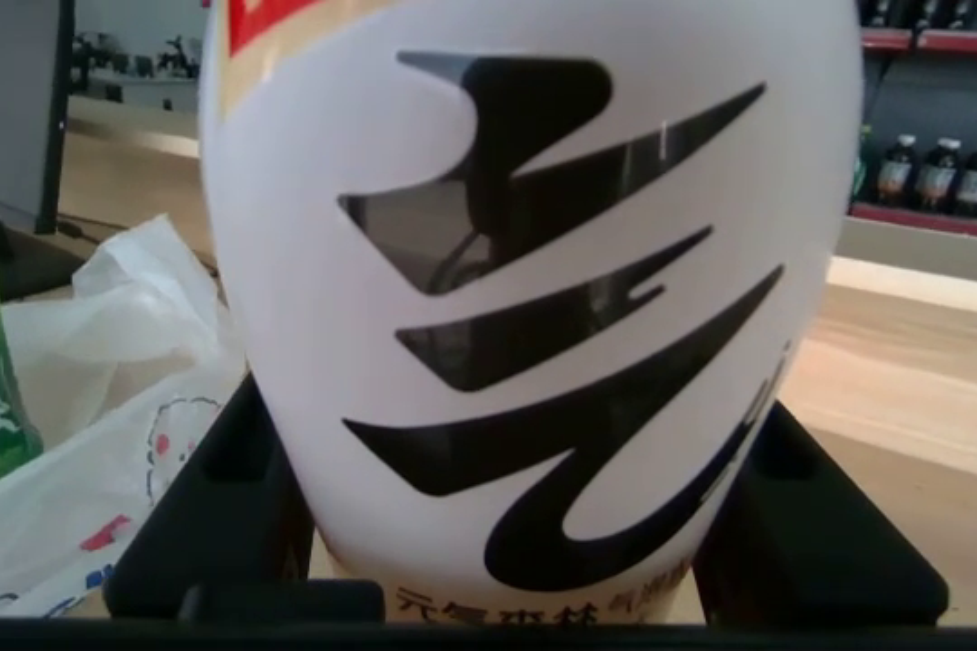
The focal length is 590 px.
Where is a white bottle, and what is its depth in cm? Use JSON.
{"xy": [527, 181], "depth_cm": 5.1}
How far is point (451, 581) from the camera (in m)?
0.075
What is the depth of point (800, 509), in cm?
7.4
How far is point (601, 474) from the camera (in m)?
0.066
